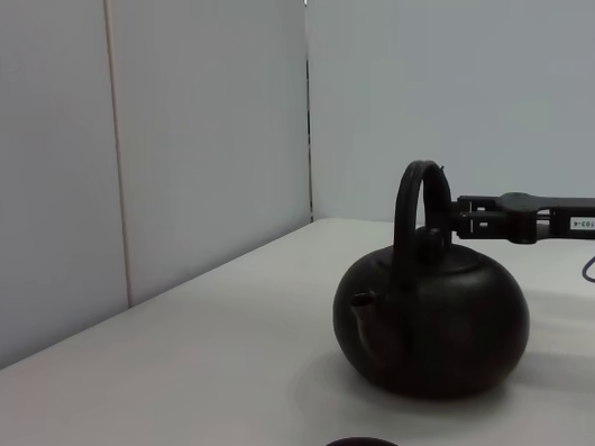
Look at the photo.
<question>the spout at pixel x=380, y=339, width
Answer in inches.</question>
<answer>About 0.8 inches across.</answer>
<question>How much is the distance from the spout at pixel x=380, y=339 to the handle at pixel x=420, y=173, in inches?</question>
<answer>They're about 4.6 inches apart.</answer>
